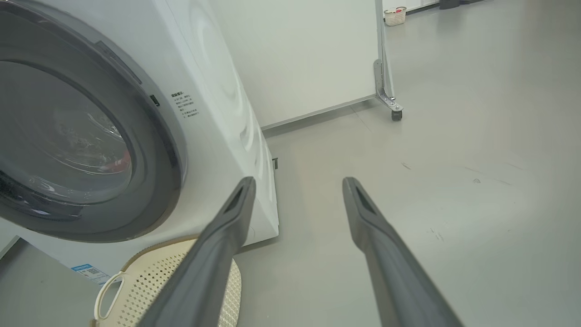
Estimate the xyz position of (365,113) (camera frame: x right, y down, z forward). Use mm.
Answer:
(387, -344, 1135)

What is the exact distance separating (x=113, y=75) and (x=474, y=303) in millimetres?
751

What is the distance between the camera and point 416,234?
0.567 meters

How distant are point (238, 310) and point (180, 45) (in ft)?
1.837

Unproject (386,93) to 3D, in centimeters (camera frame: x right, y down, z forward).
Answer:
(47.6, -42.4, 107.7)

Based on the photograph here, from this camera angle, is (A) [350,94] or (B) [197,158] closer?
(B) [197,158]

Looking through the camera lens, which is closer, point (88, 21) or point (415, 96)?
point (88, 21)

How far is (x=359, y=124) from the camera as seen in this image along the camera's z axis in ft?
3.503

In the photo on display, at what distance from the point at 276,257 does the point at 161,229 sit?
1.032 ft

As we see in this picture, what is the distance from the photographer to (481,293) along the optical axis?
0.425 metres

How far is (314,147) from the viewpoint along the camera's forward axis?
1031 mm

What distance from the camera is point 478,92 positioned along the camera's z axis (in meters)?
0.973

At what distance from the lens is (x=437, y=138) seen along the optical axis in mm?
827

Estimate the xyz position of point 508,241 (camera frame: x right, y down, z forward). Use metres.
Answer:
(0.499, 0.142, 0.481)

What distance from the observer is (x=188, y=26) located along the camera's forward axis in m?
0.418

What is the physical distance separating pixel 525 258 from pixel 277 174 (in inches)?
30.69

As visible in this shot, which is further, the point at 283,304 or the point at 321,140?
the point at 321,140

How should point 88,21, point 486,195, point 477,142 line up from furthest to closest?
point 477,142
point 486,195
point 88,21

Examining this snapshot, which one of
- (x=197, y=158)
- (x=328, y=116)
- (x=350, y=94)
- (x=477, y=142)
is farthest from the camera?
(x=328, y=116)

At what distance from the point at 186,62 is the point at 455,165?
802 millimetres

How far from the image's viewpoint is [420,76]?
1278 mm

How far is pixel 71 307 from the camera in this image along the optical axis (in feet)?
2.240

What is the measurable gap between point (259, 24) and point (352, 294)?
99.9 centimetres
